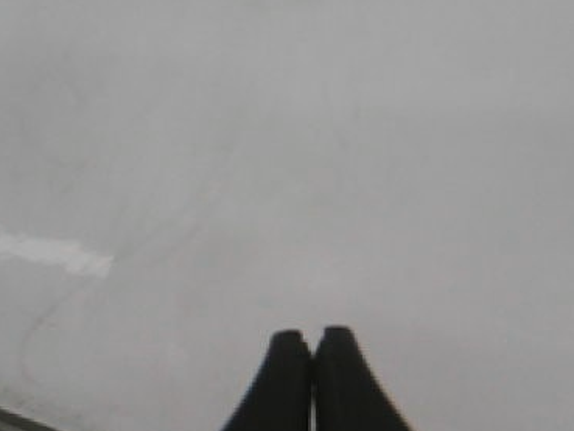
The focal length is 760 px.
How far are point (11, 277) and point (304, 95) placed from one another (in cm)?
10.7

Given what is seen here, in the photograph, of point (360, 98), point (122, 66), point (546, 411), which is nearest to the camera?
point (546, 411)

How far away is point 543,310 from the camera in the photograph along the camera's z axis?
0.185m

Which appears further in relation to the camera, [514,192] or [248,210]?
[248,210]

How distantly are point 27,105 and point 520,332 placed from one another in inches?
6.47

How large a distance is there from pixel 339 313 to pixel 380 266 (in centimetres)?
1.6

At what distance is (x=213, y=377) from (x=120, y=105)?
0.086 metres

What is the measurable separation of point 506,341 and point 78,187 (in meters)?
0.132

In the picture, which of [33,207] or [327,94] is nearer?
[327,94]

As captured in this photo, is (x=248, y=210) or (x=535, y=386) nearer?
(x=535, y=386)

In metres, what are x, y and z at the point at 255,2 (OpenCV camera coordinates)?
(-0.009, -0.063, 0.222)

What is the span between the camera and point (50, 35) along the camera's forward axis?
24.6 centimetres

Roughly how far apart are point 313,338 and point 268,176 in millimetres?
46

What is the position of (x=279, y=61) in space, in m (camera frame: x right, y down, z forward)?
(-0.002, -0.044, 0.217)

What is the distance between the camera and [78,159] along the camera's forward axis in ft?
0.774

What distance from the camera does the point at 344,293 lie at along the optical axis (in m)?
0.202

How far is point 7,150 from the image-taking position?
9.67 inches

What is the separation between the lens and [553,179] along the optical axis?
188mm

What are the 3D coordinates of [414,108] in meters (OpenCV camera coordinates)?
(0.034, -0.029, 0.202)

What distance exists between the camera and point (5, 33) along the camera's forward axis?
9.92 inches

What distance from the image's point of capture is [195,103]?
0.736 feet

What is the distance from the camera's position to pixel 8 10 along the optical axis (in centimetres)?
25.3

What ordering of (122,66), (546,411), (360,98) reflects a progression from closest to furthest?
1. (546,411)
2. (360,98)
3. (122,66)
